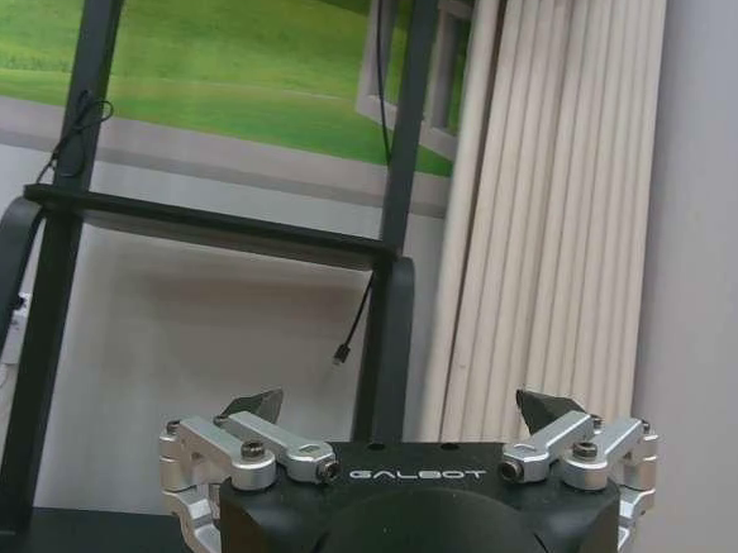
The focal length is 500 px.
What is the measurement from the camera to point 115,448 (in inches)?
34.53

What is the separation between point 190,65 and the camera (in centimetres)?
92.0

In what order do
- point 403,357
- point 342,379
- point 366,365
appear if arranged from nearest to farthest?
point 403,357
point 366,365
point 342,379

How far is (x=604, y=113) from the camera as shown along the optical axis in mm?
867

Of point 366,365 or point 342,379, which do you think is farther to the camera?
point 342,379

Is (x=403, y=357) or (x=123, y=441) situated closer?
(x=403, y=357)

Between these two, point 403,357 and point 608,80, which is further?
point 608,80

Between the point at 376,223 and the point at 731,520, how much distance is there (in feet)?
2.37

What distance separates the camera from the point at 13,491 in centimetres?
73.0

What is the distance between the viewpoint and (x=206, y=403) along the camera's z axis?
903mm

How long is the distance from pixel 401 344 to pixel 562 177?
1.395ft

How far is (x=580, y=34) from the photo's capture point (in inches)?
34.37

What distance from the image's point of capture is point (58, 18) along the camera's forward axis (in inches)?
35.13

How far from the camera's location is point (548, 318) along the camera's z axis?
83.6 cm

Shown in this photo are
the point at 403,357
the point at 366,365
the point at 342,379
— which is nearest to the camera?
the point at 403,357

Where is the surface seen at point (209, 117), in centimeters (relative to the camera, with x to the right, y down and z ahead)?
(-29.5, -29.5, 92.1)

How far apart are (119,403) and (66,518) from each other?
19.3 centimetres

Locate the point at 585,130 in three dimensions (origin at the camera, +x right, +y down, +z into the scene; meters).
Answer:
(0.380, -0.256, 0.862)

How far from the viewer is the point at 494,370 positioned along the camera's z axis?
81.9 centimetres

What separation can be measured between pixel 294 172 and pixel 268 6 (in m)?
0.32

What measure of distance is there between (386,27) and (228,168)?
41.7 centimetres

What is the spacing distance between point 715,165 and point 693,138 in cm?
7.8

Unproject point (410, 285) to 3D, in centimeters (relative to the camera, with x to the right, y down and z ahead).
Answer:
(6.1, 1.3, 71.8)
